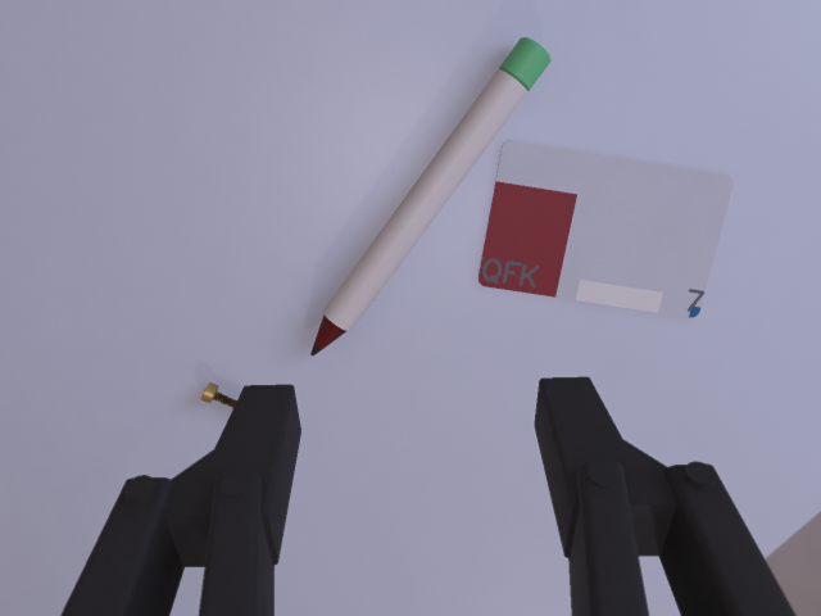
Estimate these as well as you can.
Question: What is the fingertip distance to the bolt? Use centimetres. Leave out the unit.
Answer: 14.3

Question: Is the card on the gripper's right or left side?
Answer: right

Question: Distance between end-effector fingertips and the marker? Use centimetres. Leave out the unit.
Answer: 11.4

